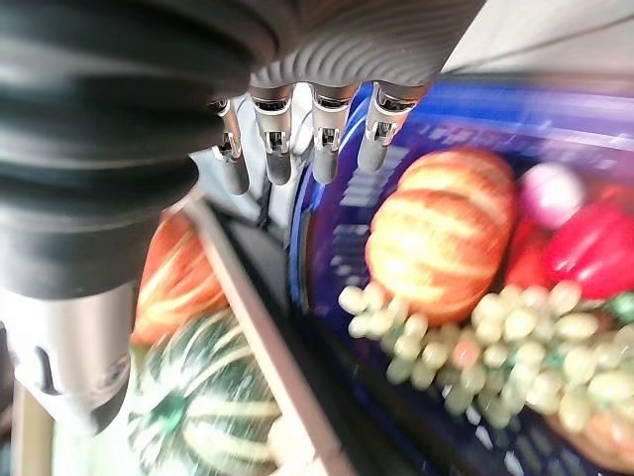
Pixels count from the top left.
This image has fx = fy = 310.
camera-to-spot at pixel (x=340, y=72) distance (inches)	3.2
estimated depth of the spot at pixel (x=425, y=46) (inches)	2.9
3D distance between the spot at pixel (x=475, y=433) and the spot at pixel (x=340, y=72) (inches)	14.3
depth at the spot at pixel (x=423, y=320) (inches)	11.9
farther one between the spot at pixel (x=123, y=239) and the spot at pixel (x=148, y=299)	spot at pixel (x=148, y=299)
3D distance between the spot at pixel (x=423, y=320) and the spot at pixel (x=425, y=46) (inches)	10.6
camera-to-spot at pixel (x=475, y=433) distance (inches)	12.3
